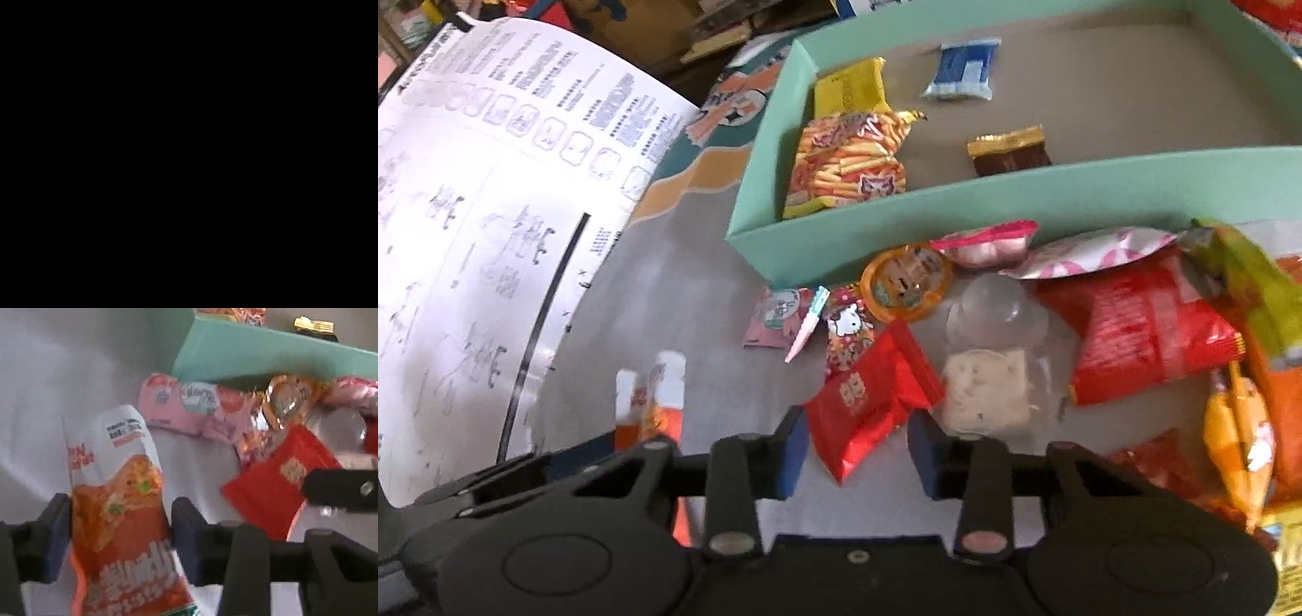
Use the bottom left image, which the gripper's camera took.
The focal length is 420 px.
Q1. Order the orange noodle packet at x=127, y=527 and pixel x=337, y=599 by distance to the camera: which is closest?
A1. pixel x=337, y=599

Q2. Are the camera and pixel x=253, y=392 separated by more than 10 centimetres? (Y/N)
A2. Y.

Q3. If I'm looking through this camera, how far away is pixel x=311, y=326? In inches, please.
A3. 13.9

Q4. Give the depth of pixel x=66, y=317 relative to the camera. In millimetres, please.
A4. 269

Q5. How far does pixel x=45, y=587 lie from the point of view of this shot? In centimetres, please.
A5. 17.5

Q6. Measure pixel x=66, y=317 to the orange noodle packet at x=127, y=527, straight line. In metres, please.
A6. 0.190

